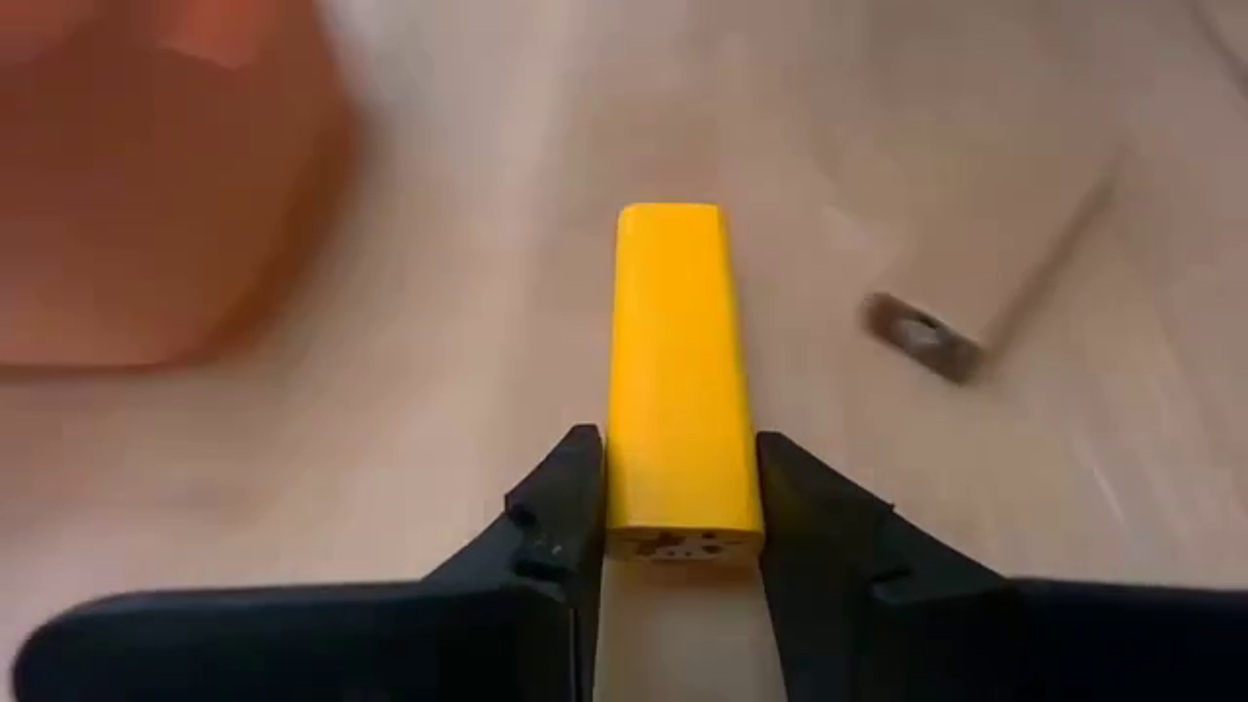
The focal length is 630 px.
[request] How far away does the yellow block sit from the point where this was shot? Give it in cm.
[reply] 10.2 cm.
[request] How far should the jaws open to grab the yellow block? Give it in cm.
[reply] 2.2 cm.
